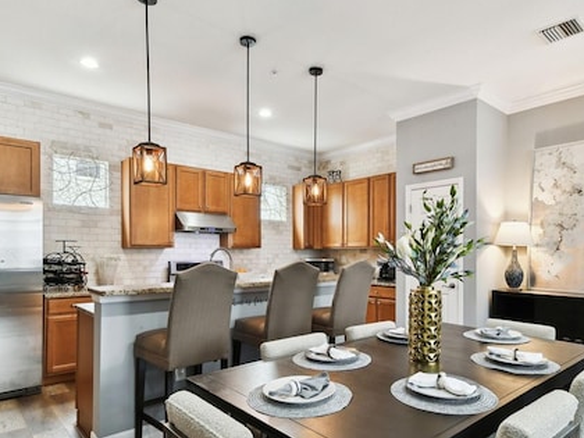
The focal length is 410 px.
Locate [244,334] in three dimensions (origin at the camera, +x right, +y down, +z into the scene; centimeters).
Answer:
(-34, 85, 298)

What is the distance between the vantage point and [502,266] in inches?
169

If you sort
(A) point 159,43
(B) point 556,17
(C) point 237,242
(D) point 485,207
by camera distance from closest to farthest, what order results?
(B) point 556,17 < (A) point 159,43 < (D) point 485,207 < (C) point 237,242

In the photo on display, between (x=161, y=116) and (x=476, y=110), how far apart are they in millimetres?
3592

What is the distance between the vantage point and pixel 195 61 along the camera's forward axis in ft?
12.2

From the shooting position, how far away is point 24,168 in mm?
4051

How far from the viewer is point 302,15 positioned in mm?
2980

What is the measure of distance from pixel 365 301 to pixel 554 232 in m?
2.25

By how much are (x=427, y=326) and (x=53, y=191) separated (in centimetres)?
429

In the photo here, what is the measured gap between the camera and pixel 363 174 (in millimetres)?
6239

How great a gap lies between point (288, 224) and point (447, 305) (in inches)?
117

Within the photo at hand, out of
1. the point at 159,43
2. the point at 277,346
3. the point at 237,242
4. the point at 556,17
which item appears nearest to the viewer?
the point at 277,346

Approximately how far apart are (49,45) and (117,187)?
178cm

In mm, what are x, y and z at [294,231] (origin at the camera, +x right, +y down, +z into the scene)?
(54, 211, 6489)

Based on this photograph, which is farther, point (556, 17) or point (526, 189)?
point (526, 189)

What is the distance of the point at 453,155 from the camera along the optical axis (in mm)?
4232

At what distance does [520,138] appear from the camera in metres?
4.38

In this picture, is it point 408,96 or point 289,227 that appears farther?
point 289,227

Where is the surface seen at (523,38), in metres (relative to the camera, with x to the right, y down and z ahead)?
(1.79, -1.39, 3.14)

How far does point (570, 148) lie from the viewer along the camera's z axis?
3.93 meters

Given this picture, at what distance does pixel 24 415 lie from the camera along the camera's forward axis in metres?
3.24

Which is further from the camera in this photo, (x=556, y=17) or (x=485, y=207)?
(x=485, y=207)

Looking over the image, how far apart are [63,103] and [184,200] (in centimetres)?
158
